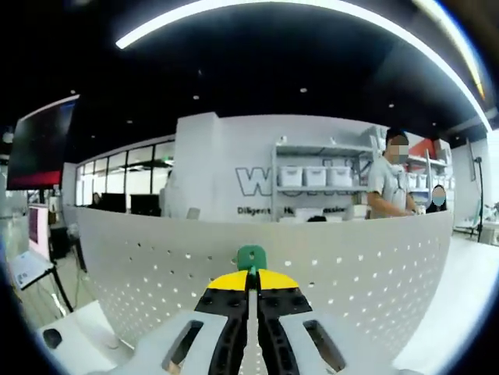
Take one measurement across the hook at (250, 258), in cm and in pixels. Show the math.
Actual size ≈ 2.5 cm
Endpoints: (236, 258), (266, 258)
Size in pixels = 266 - 236 = 30 px
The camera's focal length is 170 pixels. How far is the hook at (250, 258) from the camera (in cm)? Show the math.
Depth = focal length × actual size / size in pixels = 170 × 2.5 / 30 = 14.2 cm
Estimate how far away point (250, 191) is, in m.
2.656
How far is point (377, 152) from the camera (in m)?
1.799
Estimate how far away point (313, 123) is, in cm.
253.1
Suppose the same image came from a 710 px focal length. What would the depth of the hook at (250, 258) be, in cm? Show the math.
Depth = focal length × actual size / size in pixels = 710 × 2.5 / 30 = 59.2 cm
